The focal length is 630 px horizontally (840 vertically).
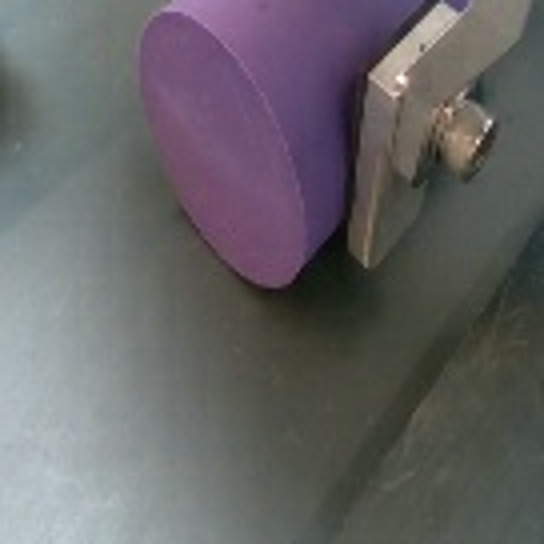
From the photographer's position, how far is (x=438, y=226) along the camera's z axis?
160 millimetres

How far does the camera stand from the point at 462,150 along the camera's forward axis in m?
0.108

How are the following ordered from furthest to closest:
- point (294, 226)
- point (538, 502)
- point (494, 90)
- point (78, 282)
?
point (494, 90), point (78, 282), point (294, 226), point (538, 502)

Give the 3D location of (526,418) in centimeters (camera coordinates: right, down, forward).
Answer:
(4.5, 1.9, 11.2)

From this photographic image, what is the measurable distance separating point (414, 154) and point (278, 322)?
0.164 ft

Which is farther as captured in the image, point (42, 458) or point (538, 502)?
point (42, 458)

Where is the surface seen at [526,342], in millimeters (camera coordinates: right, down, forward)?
(50, 10, 124)

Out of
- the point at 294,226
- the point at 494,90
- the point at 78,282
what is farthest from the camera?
the point at 494,90

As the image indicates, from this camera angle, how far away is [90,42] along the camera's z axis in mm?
176

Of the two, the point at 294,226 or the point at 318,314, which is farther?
the point at 318,314

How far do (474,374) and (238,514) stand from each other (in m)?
0.052

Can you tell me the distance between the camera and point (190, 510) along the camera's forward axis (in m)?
0.126

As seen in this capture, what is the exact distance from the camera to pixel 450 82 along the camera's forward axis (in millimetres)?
106

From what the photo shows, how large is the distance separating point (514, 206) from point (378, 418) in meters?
0.061

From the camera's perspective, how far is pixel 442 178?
16.7 cm

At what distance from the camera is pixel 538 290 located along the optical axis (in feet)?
0.436

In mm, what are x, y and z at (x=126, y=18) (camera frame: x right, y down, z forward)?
(-43, -56, 181)

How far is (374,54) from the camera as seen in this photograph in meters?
0.121

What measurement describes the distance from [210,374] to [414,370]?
4.6cm

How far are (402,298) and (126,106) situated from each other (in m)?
0.082

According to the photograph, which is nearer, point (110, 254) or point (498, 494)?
point (498, 494)

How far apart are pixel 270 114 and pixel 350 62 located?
20 mm

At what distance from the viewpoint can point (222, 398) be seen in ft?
0.448
